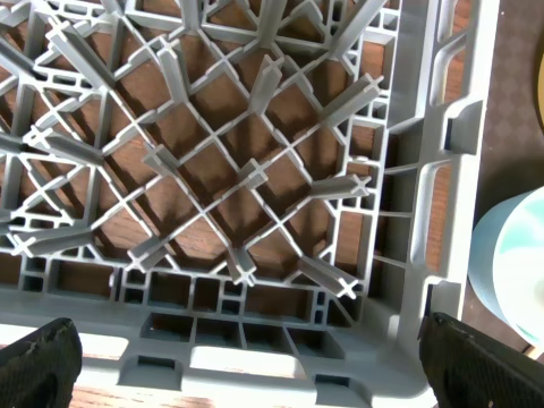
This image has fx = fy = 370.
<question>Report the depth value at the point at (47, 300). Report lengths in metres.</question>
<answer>That's 0.23 metres.</answer>
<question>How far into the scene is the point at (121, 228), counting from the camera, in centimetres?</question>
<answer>It's about 26 centimetres away.</answer>
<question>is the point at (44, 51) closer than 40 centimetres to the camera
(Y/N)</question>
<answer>Y</answer>
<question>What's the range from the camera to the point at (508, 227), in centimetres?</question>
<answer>I'd say 25 centimetres.</answer>
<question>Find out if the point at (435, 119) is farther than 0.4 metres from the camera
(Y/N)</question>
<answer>N</answer>
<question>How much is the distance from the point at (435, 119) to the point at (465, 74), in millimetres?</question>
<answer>About 30 millimetres.</answer>
